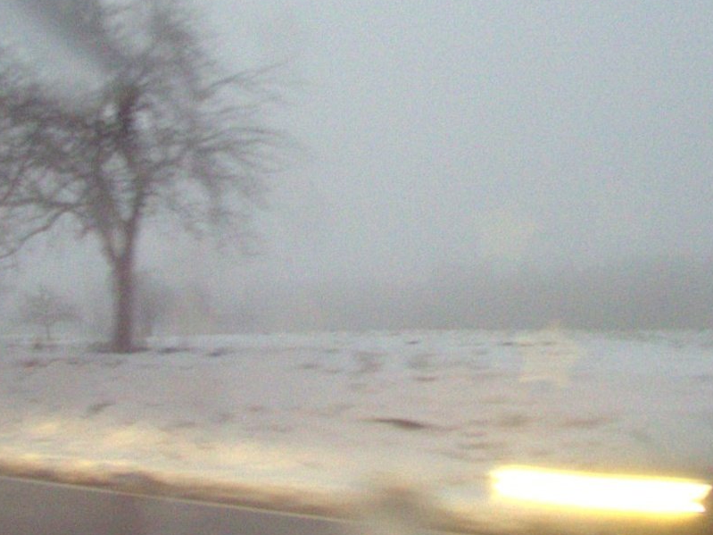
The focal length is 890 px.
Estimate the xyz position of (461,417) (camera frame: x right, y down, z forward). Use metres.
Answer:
(1.17, 1.63, 10.10)

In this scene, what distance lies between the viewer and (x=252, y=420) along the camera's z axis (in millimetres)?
11317

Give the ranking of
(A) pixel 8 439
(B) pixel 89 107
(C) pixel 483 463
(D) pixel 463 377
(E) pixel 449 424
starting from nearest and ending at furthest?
(B) pixel 89 107
(C) pixel 483 463
(E) pixel 449 424
(D) pixel 463 377
(A) pixel 8 439

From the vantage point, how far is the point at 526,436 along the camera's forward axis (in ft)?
31.6

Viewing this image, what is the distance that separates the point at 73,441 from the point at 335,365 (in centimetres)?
387

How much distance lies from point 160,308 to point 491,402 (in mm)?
8143

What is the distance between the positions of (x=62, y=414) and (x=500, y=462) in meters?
7.00

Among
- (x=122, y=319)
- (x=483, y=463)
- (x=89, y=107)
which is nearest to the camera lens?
(x=89, y=107)

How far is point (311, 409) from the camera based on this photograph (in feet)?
36.1

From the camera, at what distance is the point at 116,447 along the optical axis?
38.0ft

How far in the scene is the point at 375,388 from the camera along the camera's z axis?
10987 millimetres

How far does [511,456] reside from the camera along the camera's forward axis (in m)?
9.38

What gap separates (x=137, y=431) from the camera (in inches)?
466

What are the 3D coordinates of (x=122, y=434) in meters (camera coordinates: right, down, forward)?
(-3.18, 2.23, 11.84)

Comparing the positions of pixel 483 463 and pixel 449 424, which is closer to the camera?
pixel 483 463

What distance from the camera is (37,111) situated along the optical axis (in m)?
2.57

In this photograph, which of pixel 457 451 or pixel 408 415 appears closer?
pixel 457 451

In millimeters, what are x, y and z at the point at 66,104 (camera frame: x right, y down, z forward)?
(-801, -439, 2410)

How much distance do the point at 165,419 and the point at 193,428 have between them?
0.64 m

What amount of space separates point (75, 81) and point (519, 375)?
28.8 feet

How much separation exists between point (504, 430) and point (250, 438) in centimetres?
318

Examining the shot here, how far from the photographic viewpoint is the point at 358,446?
10.2 meters
